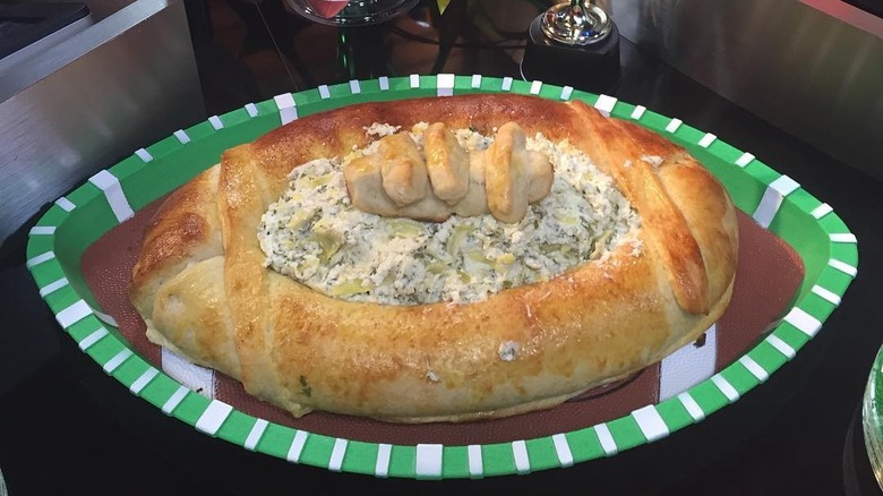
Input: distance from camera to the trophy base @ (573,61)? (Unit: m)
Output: Its depth is about 0.918m.
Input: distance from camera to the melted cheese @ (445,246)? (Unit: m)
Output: Its depth is about 0.683m.
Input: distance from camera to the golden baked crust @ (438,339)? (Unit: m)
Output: Its depth is about 0.646m.
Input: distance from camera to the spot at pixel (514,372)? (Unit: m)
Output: Its depth is about 0.646m.
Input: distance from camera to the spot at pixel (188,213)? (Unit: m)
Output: Its depth is about 0.707m.
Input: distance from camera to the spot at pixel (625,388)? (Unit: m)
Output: Its depth is about 0.670m.
